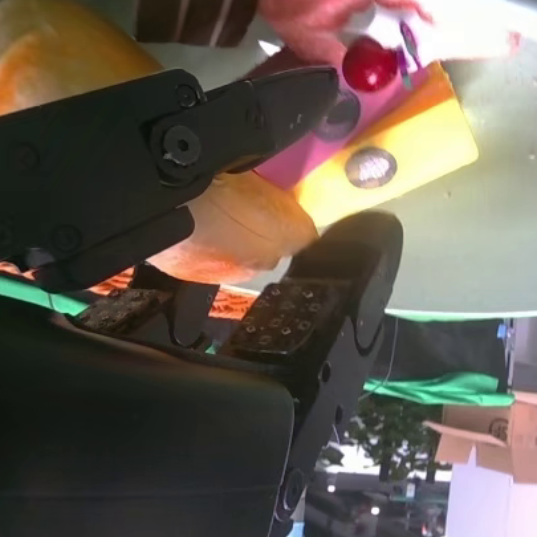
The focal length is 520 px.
Q1. What's the length of the vector from the cherry at [369, 65] to the cardboard box at [508, 436] in m? Round it.
A1. 2.27

Q2. the depth at the cardboard box at [508, 436] in m? Round it.
A2. 2.09

Q3. Camera distance of the cherry at [369, 65] in m? Round it.
A3. 0.12

